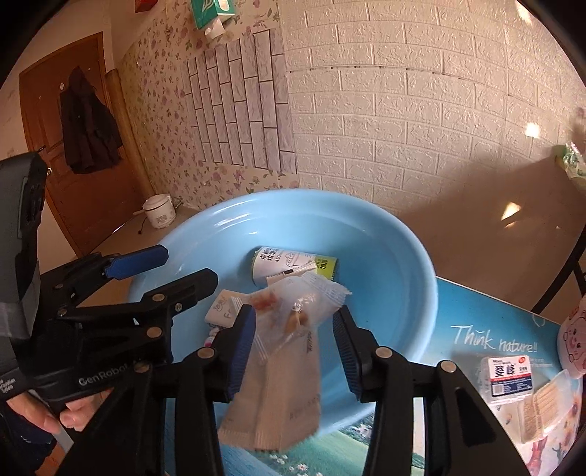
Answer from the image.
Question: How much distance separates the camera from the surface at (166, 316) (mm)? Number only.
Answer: 95

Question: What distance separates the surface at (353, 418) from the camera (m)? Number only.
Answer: 0.078

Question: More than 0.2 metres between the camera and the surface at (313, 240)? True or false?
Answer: True.

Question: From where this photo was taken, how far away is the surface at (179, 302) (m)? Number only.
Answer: 0.113

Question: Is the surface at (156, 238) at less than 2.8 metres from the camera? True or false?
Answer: True.

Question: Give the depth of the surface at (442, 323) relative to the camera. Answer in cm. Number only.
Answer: 20.3

